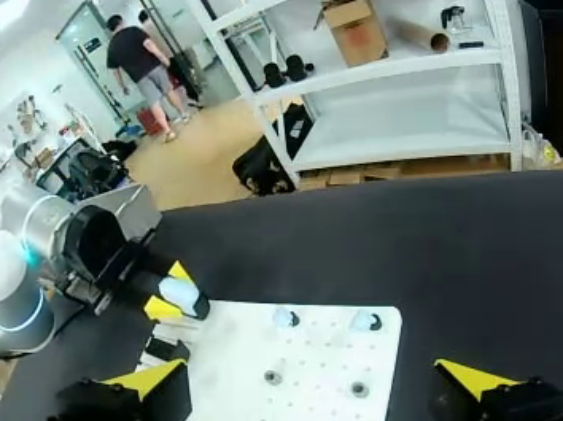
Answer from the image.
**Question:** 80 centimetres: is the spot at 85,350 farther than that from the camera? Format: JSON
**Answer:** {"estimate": false}

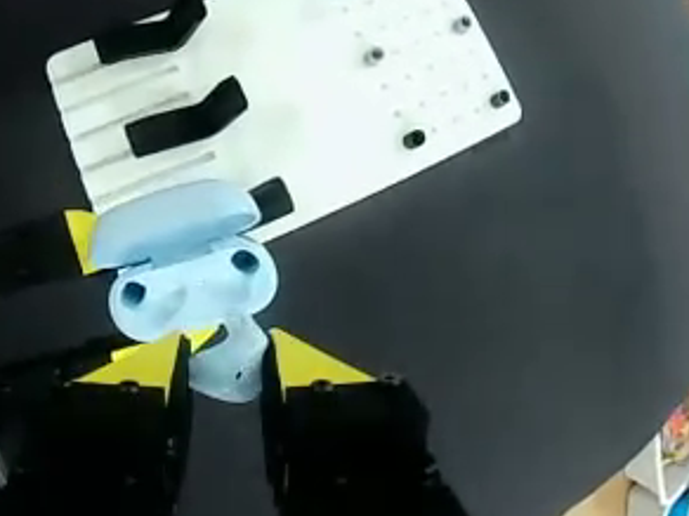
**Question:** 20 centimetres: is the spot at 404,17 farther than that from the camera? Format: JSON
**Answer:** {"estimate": true}

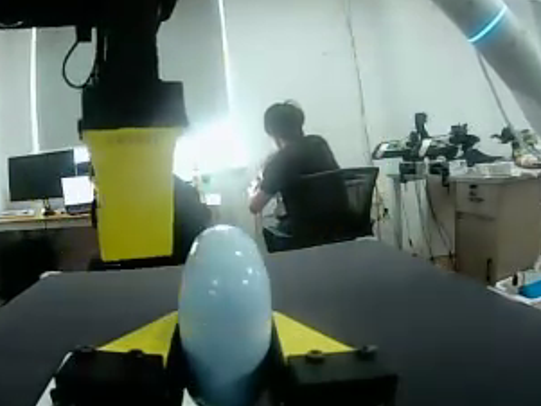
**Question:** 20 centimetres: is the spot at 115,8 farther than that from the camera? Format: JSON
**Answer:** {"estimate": false}

